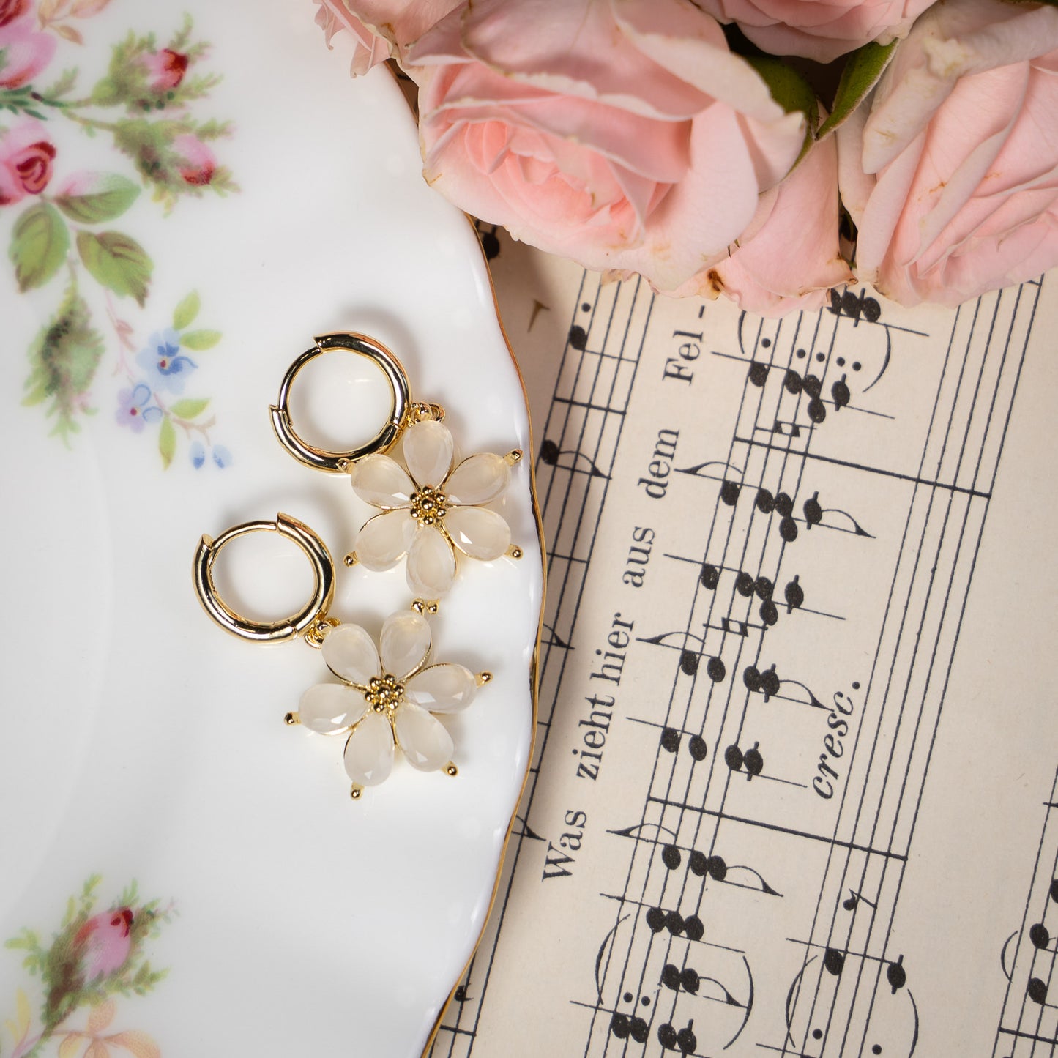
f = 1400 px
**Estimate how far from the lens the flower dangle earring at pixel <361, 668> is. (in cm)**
13.5

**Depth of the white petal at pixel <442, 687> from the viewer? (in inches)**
5.3

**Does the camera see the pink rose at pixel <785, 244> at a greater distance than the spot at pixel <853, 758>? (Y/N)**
N.

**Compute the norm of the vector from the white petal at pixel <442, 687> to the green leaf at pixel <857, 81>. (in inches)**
2.6

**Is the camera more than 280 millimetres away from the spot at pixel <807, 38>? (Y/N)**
N.

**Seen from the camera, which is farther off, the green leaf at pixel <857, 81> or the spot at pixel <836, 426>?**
spot at pixel <836, 426>

